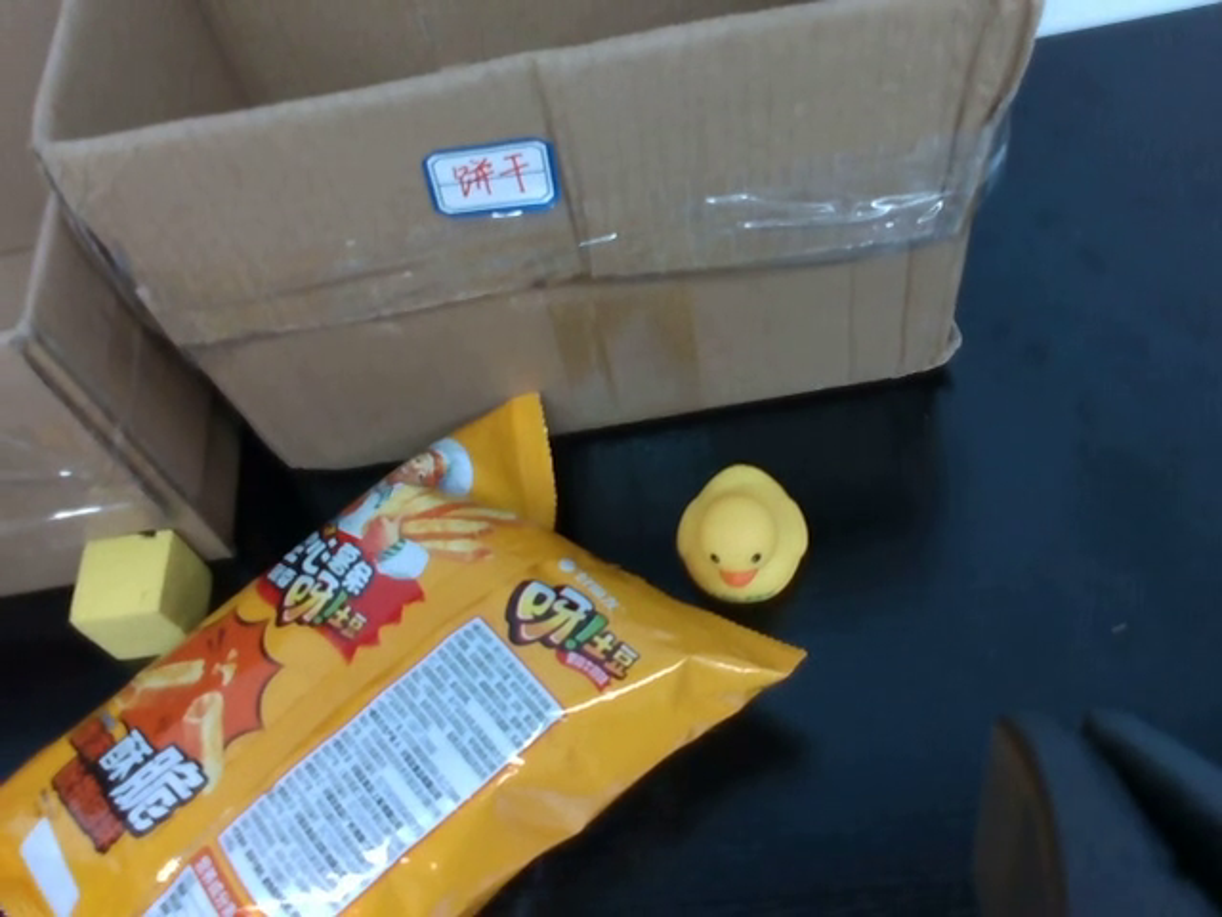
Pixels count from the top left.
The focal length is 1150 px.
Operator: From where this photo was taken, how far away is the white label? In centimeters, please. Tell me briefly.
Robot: About 34.9 cm from the camera.
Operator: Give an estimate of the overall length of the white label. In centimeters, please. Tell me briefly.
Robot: About 3.7 cm, I think.
